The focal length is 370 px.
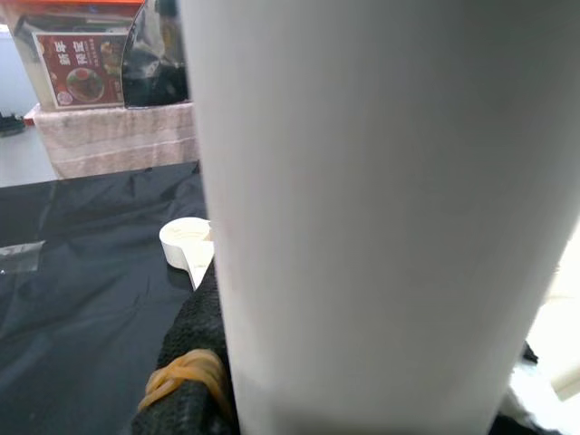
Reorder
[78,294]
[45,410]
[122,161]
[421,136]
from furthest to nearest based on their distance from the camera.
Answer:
[122,161], [78,294], [45,410], [421,136]

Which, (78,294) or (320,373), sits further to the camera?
(78,294)

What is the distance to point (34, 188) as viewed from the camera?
1.842 ft

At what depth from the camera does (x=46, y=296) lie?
359 millimetres

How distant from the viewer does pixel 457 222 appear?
63 mm

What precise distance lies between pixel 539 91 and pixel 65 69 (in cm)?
110.1

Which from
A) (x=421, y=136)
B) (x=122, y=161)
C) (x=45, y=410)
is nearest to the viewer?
(x=421, y=136)

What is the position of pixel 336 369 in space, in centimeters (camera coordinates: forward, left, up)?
(6.7, -0.8, -2.8)

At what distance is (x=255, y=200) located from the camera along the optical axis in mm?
66

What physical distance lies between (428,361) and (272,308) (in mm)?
29

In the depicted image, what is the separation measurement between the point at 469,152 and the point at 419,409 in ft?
0.156

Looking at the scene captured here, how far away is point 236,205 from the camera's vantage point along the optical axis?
0.069 m

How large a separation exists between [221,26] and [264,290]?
0.048 meters

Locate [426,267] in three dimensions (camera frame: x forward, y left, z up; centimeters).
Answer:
(6.4, -2.4, -1.0)

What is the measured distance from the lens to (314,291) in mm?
66

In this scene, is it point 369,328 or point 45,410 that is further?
point 45,410

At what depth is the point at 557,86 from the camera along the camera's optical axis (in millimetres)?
63

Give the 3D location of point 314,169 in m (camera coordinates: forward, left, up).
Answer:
(0.063, -0.004, 0.008)

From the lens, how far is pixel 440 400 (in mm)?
67

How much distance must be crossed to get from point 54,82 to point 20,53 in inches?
3.94

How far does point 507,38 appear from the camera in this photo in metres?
0.059

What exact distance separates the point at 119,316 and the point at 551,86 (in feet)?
1.181

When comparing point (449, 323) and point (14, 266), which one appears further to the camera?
point (14, 266)
